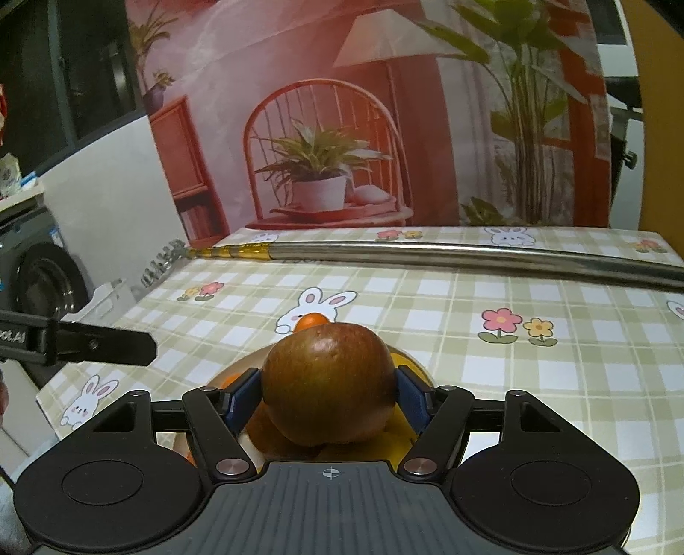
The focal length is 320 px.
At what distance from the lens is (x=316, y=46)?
0.559 metres

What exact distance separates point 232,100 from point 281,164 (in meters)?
0.228

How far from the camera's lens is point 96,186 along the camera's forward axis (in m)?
1.131

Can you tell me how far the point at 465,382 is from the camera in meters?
0.235

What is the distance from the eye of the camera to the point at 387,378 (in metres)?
0.121

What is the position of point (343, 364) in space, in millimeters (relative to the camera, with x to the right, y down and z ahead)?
(5, 24, 117)

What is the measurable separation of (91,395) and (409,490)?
423mm

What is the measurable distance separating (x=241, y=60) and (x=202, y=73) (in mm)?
134

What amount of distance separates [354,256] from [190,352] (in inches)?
10.01

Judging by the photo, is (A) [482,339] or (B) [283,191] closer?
(A) [482,339]

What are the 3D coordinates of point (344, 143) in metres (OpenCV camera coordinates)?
(0.035, -0.361, 0.683)

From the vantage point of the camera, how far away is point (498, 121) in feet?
1.743

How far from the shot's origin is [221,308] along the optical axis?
43.0 cm

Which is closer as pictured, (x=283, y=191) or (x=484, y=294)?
(x=484, y=294)

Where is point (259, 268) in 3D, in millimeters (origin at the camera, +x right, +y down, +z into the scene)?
(-114, -50, 517)

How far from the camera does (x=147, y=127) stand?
1075mm

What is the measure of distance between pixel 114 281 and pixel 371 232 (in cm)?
126.5

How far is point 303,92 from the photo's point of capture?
0.636 m

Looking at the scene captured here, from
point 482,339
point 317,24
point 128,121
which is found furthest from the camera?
point 128,121

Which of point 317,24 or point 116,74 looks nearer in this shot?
point 317,24

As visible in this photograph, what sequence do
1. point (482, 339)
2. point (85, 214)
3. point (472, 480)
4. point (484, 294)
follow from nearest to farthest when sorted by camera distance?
point (472, 480)
point (482, 339)
point (484, 294)
point (85, 214)

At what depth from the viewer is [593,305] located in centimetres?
25.6

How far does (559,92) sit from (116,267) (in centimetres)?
177.2
